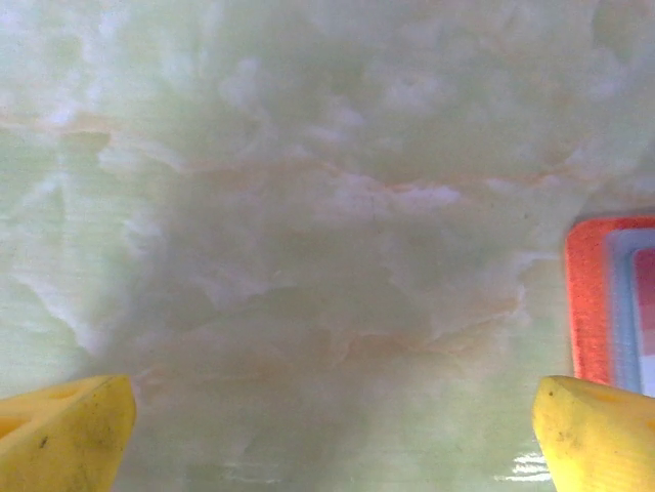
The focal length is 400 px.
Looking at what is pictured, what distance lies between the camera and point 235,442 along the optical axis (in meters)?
0.112

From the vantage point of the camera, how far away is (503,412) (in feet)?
0.367

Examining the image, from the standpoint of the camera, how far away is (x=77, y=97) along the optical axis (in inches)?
4.67

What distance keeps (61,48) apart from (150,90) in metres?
0.030

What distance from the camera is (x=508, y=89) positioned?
11.7 centimetres

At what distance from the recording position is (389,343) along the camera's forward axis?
11.3 cm

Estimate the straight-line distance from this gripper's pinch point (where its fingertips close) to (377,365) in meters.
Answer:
0.022

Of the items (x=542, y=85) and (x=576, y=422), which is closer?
(x=576, y=422)

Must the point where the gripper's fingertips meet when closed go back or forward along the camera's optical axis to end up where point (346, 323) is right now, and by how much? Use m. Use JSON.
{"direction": "forward", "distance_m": 0.019}

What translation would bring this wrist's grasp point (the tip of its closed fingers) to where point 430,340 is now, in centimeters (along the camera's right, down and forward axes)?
(2.8, -0.3, 1.8)

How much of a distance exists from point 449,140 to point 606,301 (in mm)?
63

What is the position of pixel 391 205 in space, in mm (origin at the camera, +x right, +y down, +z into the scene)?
(18, -11, 116)

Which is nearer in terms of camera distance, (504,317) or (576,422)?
(576,422)

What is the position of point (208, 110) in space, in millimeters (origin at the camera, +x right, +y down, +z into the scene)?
(-35, -40, 118)

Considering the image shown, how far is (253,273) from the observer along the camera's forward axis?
0.115 metres

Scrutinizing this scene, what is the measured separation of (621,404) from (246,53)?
0.125m

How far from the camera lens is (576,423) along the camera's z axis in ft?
0.259

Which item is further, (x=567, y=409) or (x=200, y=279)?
(x=200, y=279)

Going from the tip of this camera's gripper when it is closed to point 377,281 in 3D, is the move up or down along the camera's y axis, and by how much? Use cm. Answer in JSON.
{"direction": "up", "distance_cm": 2.0}

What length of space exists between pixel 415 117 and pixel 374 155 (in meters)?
0.016

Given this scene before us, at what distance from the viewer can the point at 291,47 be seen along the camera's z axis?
0.119 m

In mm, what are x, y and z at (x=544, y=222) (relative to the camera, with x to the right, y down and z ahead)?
(62, -7, 115)

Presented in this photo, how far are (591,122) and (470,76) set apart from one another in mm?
38

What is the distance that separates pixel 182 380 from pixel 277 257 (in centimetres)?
4.4

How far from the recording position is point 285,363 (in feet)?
0.372
